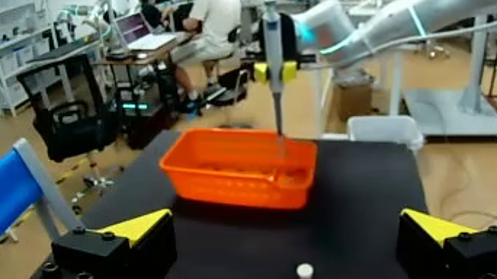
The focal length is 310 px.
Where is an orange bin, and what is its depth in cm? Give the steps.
Pixel: (221, 156)
Endpoints: (160, 162), (312, 172)
Span in pixels = √((312 − 160)² + (172 − 162)²) = 152 px
Physical span ≈ 31.8 cm
Distance from the camera = focal length × physical span / span in pixels = 310 × 31.8 / 152 = 64.9 cm
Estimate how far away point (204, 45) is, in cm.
256.3
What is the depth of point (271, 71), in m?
0.482
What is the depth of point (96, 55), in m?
3.369
